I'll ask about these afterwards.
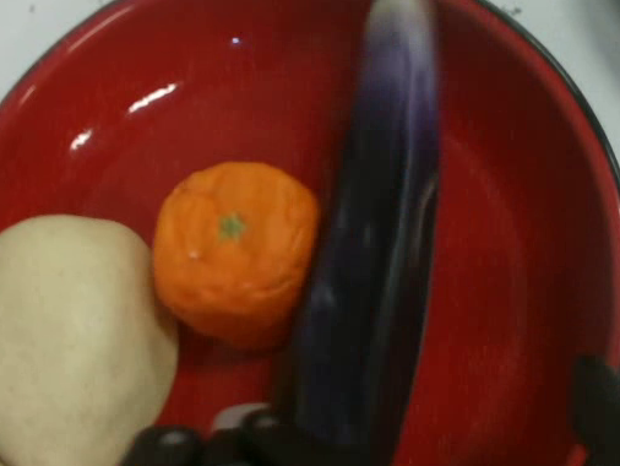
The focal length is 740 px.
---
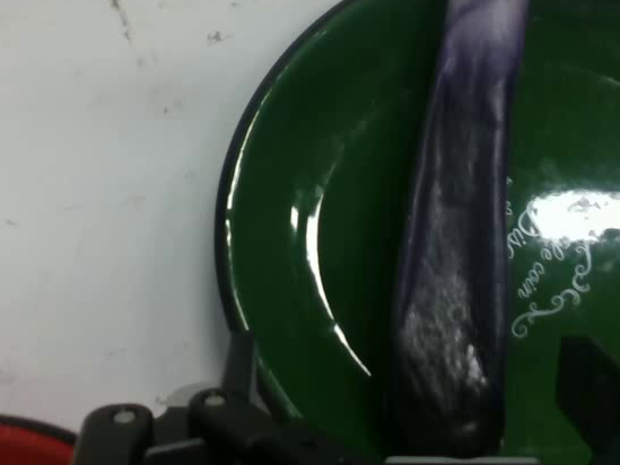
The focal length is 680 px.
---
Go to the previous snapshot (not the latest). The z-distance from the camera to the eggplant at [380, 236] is 23.1 cm.
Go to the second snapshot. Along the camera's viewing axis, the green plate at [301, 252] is 26.5 cm out.
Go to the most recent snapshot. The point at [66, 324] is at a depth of 28.0 cm.
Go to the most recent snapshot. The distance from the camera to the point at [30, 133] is 30.6 cm.
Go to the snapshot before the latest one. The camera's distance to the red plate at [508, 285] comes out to 25.8 cm.
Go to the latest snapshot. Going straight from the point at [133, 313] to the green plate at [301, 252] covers 7.4 cm.
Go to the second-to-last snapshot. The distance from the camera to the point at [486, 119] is 26.6 cm.
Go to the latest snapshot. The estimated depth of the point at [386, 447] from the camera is 23.9 cm.
